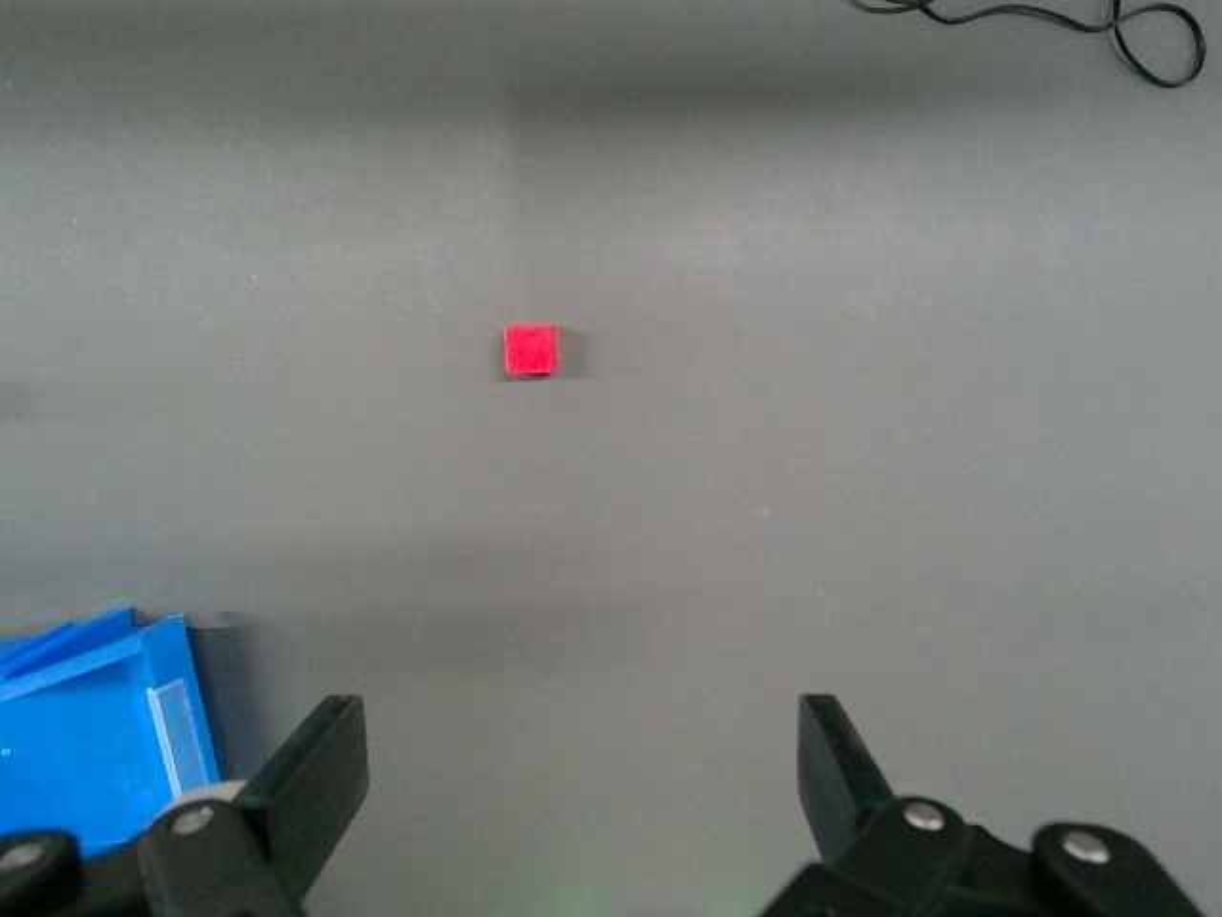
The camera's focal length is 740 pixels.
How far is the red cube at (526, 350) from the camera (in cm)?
59.5
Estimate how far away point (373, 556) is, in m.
0.634
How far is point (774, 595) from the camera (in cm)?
63.1
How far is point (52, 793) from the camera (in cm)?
66.2
